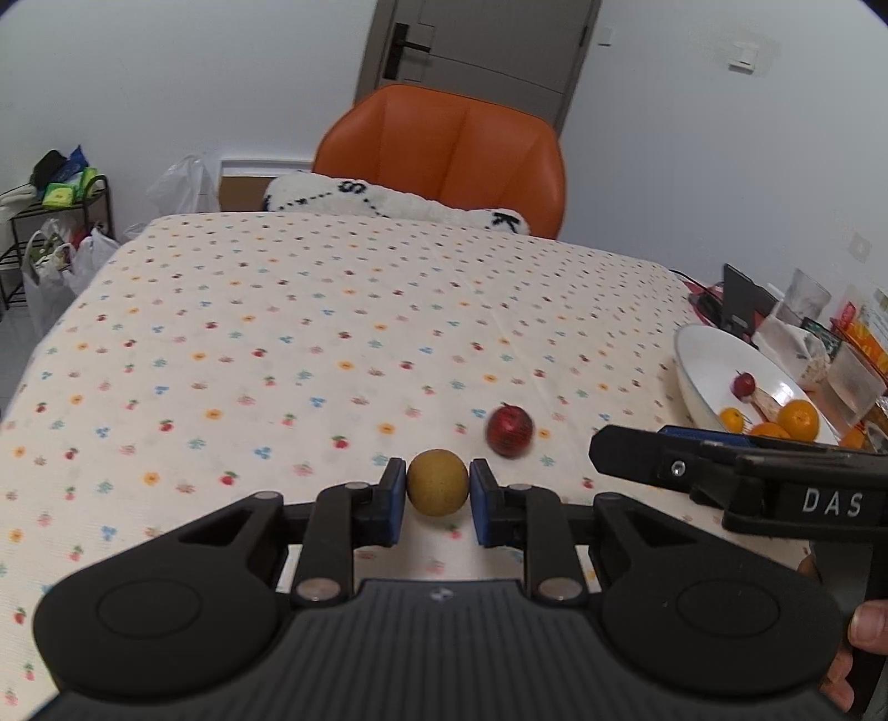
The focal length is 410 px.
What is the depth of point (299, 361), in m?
0.23
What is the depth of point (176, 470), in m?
0.15
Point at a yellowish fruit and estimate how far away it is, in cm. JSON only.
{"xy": [732, 414], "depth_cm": 24.2}
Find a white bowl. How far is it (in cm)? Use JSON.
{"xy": [710, 356], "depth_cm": 31.6}
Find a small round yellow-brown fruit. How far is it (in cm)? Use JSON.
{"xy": [436, 474], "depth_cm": 14.4}
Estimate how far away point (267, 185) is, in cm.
132.5
